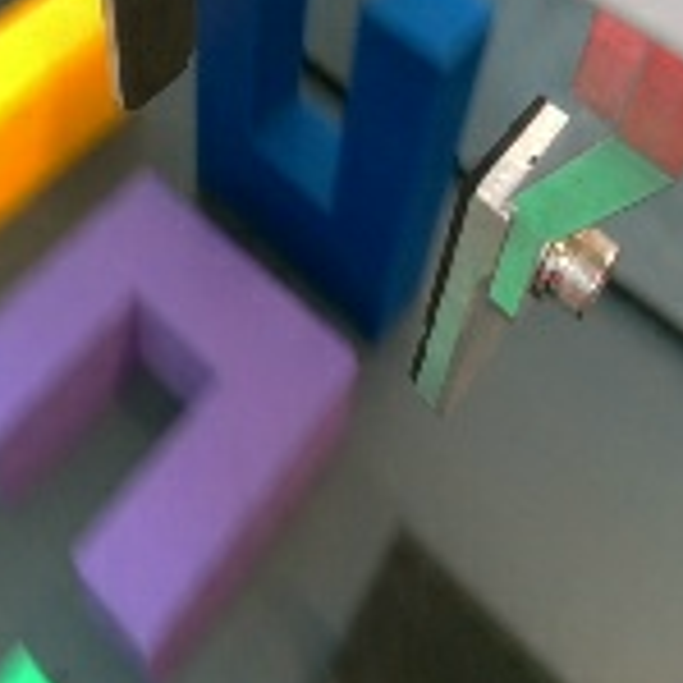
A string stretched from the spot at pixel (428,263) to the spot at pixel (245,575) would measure 5.1 in.
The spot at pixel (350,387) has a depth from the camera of 9.6 in.
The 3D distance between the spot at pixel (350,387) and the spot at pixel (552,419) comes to 3.3 in.
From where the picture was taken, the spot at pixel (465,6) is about 8.7 in away.
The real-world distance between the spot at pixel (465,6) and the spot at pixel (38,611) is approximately 7.5 in.
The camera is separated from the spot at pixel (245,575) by 9.1 in.
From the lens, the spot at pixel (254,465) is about 8.6 in away.
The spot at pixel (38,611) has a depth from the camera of 8.4 in.
